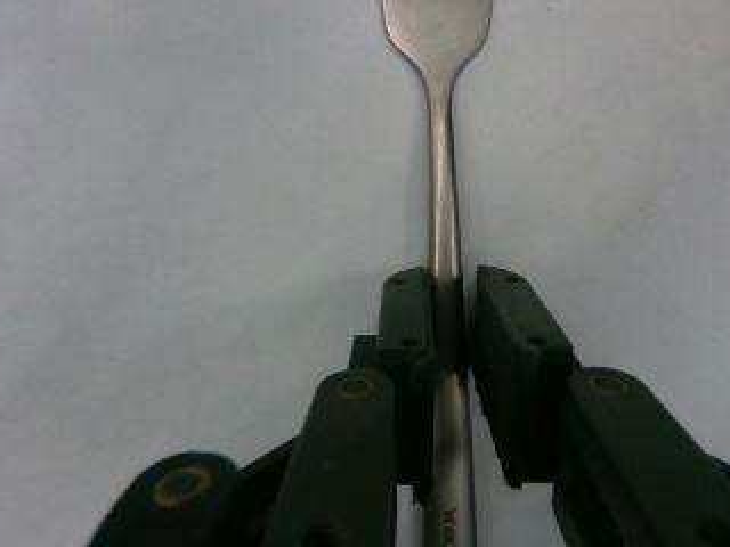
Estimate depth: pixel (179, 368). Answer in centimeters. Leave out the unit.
10.9
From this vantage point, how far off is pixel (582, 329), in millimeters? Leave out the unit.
107
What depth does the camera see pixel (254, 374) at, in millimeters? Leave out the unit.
109
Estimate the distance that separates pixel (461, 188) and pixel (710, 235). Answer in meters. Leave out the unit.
0.058
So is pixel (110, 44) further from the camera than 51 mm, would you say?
Yes
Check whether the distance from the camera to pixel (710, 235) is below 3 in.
No
